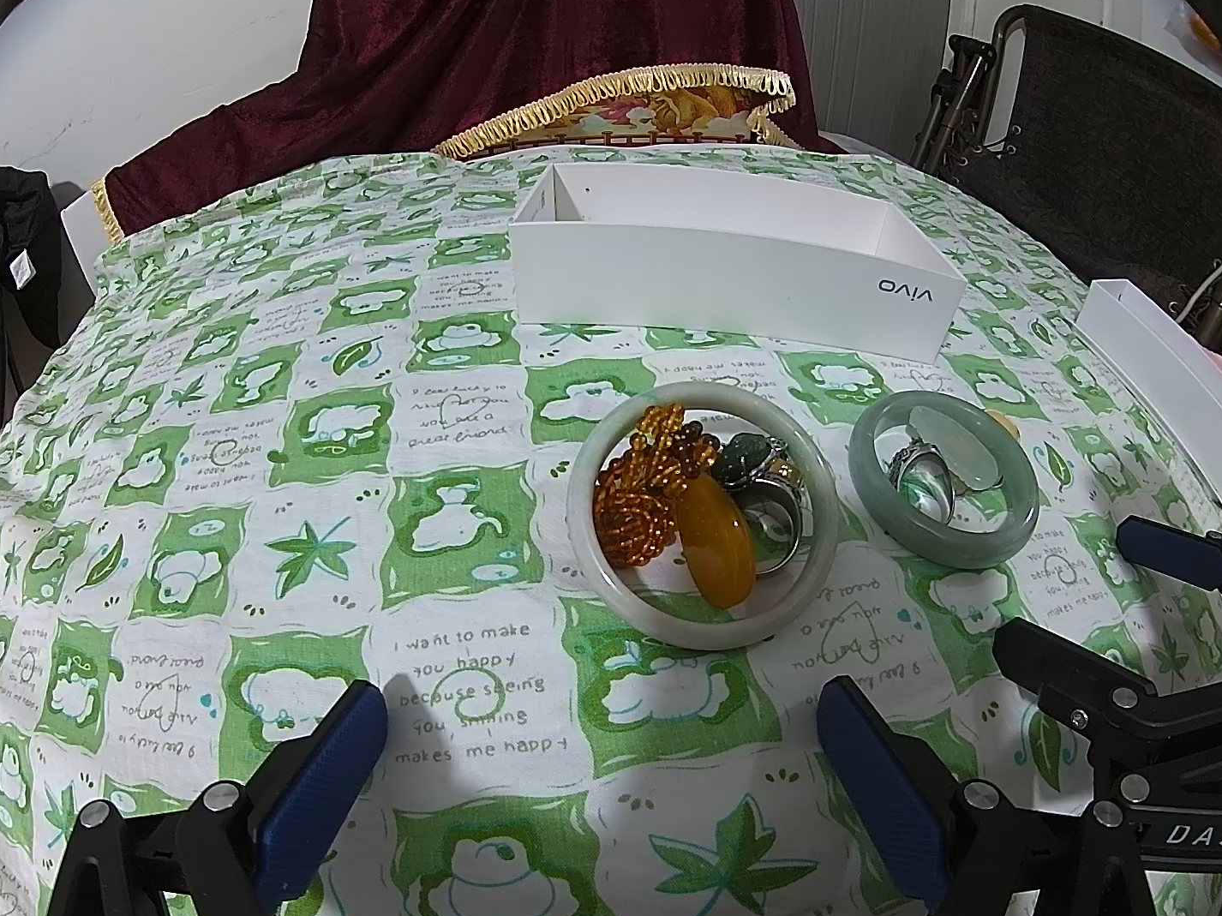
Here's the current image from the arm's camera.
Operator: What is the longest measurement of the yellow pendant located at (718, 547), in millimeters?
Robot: Roughly 31 mm at its longest.
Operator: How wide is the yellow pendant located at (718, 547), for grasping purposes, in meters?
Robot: About 0.016 m.
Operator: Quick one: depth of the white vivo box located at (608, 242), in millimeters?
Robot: I'd estimate 171 mm.
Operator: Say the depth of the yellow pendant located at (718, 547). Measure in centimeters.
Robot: Looks like 11.6 cm.
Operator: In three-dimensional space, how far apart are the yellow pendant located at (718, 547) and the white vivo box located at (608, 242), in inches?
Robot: Straight line: 4.9 in.
